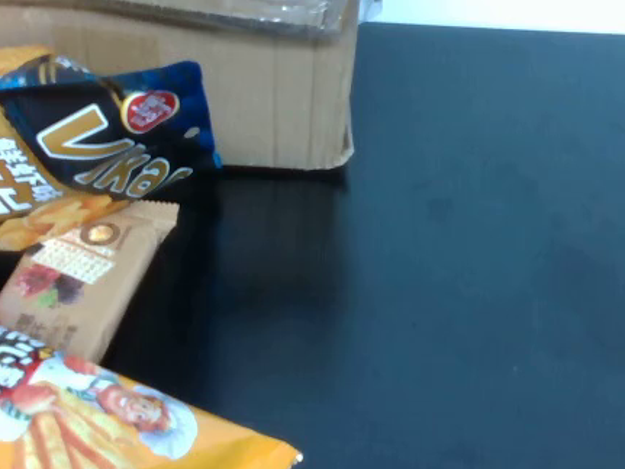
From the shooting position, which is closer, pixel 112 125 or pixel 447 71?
pixel 112 125

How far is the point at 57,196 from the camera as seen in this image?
1.337ft

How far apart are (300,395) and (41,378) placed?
0.120 meters

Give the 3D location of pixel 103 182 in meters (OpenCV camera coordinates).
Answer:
(-0.095, -0.024, 0.410)

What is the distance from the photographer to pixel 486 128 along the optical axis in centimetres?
54.6

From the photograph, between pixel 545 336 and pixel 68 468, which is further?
pixel 545 336

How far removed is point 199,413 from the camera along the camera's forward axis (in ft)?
1.066

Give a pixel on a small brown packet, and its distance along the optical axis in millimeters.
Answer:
[80, 278], 407 millimeters

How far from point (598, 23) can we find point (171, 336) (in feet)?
1.520

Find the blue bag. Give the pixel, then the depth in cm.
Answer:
(74, 161), 39.4 cm

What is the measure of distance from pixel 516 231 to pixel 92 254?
0.731 feet

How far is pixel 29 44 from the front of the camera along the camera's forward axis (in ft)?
1.468

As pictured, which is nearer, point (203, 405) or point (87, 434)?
point (87, 434)

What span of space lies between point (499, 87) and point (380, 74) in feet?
0.262

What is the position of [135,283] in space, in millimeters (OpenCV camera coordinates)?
(-82, 23, 413)

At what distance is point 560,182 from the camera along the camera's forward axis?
1.682ft

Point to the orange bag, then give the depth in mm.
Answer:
(60, 446), 282 mm

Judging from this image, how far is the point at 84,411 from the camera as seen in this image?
0.977 feet

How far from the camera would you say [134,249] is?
0.425m

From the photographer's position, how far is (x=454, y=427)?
1.241 ft
